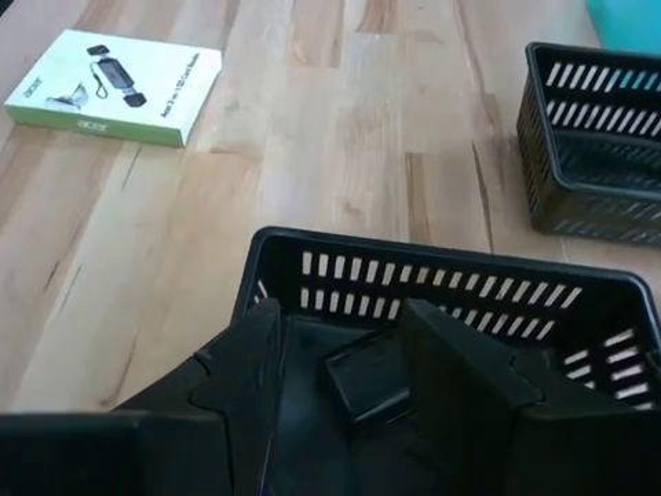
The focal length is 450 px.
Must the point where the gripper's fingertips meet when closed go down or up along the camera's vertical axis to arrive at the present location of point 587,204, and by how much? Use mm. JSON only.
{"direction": "up", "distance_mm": 39}

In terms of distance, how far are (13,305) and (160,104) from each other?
14.3cm

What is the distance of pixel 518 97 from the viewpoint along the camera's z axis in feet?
1.057

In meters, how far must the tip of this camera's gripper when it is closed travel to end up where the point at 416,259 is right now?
0.079

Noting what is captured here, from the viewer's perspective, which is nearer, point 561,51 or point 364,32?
point 561,51

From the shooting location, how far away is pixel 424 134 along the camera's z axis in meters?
0.296

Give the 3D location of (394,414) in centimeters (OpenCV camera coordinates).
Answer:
(2.5, 6.7, 18.3)

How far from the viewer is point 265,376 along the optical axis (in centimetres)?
8.2

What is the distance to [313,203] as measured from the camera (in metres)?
0.260

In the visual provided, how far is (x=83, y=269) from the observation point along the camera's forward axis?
227 millimetres

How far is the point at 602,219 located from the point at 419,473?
0.151 meters

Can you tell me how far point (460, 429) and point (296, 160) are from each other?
8.74 inches

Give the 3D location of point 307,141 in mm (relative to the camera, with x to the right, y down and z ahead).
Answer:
(-15, -68, 287)

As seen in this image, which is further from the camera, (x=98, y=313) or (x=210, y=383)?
(x=98, y=313)

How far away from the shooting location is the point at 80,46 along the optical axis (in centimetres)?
30.4

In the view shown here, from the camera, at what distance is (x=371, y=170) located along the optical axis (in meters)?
0.277

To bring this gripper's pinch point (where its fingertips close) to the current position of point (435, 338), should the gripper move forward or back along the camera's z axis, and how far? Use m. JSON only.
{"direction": "back", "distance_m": 0.024}

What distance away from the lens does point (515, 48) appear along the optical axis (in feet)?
1.162

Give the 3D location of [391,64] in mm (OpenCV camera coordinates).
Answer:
(45, -135, 336)

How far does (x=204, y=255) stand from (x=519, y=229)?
0.174 meters

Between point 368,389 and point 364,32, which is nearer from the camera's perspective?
point 368,389

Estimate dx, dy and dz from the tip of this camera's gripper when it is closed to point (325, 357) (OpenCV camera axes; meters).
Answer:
(-0.007, 0.025, 0.069)

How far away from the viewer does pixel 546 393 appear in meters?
0.065

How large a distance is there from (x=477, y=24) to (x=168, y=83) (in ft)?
0.820

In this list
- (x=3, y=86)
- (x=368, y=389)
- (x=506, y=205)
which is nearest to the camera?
(x=368, y=389)

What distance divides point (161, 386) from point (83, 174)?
0.240 m

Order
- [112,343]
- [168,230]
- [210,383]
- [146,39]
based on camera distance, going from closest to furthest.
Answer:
[210,383] → [112,343] → [168,230] → [146,39]
